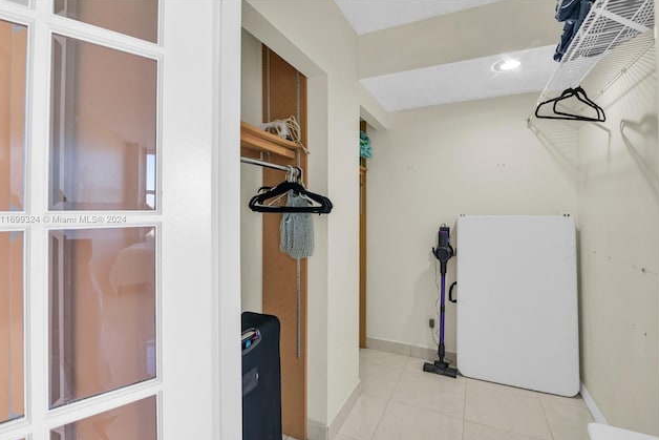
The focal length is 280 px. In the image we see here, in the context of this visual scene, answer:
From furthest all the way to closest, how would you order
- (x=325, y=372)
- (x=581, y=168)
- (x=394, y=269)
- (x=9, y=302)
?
(x=394, y=269), (x=581, y=168), (x=325, y=372), (x=9, y=302)

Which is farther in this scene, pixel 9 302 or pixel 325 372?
pixel 325 372

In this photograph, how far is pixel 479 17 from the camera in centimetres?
192

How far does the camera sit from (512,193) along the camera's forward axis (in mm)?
2554

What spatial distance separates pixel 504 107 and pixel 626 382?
7.03 ft

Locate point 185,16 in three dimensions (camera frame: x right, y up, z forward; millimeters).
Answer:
(-357, 503, 699)

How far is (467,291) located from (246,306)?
6.24ft

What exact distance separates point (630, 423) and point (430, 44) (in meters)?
2.55

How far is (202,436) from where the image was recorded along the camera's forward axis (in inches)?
27.5

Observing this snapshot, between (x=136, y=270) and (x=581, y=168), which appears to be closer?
(x=136, y=270)

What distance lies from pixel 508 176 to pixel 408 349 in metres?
1.91

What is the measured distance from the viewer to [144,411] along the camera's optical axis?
667mm

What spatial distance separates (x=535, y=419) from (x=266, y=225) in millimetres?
2297

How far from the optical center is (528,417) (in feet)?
6.57

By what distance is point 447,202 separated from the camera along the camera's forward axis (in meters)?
2.77

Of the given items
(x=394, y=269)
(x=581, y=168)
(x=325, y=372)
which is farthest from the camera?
(x=394, y=269)

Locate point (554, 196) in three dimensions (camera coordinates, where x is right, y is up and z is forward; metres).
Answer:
(1.91, 0.20, 2.43)

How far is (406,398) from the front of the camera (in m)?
2.21

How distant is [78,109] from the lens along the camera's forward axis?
0.62 meters

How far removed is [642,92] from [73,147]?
2.31 m

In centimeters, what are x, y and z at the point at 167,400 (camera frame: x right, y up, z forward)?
(-39, -43, 68)

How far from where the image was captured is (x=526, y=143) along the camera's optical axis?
251 cm
